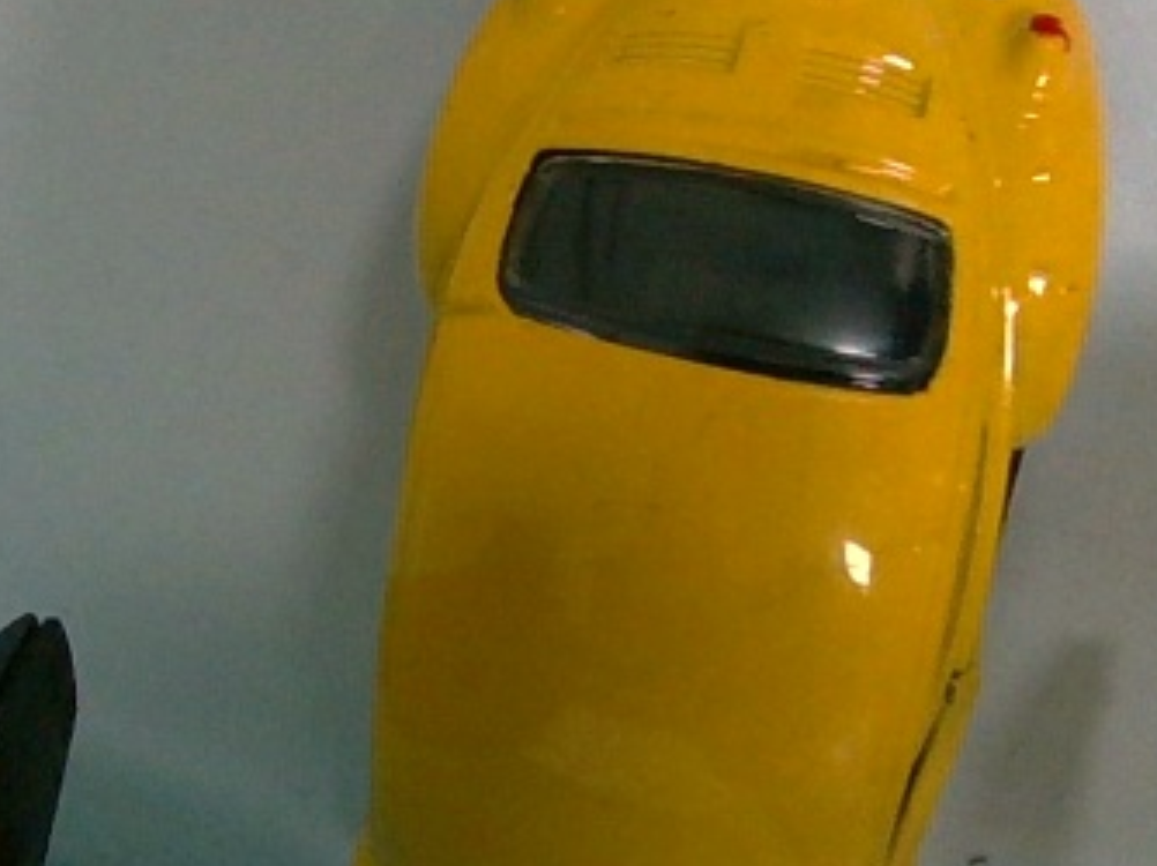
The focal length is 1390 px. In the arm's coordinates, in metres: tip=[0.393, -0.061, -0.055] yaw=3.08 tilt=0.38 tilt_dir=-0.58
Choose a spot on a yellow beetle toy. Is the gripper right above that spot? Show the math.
Yellow beetle toy: pixel (743, 521)
Where the gripper would land: (601, 626)
Gap right in the image ~ 0.011 m
Gap up in the image ~ 0.018 m
Image right, in the arm's axes = (cos(yaw), sin(yaw)) = (cos(3.08), sin(3.08)) = (-0.998, 0.062)
Image up, in the arm's axes = (-sin(yaw), cos(yaw)) = (-0.062, -0.998)
Move = gap right * image right + gap up * image up = 0.011 * (-0.998, 0.062) + 0.018 * (-0.062, -0.998) = (-0.012, -0.017) m
Goal = tip + move = (0.393, -0.061) + (-0.012, -0.017) = (0.381, -0.078) m
Length of the move = sqrt((-0.012)**2 + (-0.017)**2) = 0.021 m
Lined up (within 0.02 m)? 0.021 >= 0.02, so no
